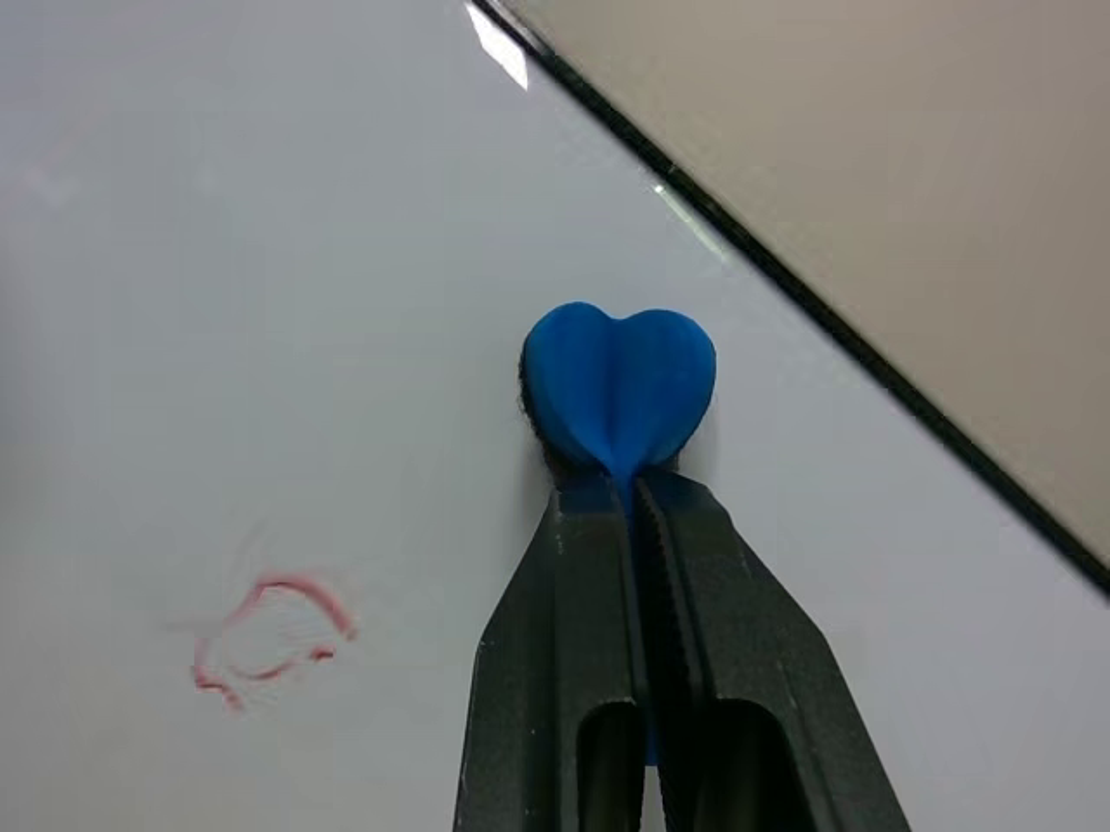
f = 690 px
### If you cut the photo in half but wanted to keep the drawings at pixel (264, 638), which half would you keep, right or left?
left

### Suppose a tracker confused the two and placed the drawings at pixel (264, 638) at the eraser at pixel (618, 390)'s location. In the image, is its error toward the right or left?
right

